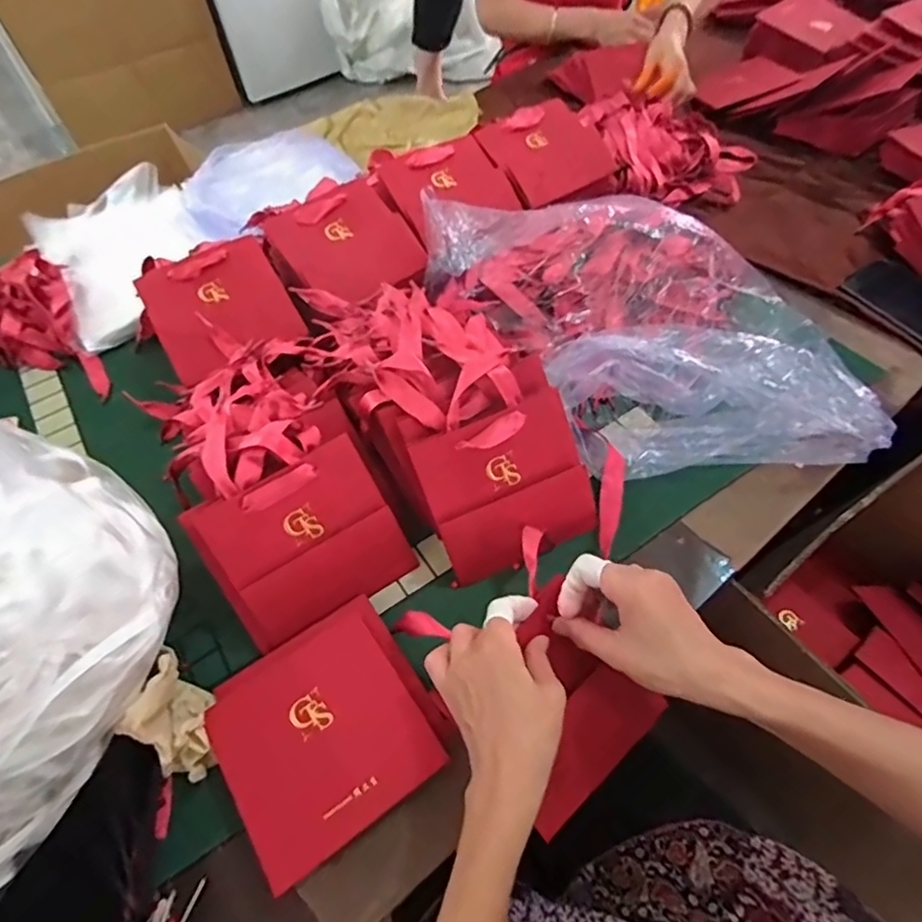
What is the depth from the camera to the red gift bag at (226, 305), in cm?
66.6
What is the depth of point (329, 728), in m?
0.446
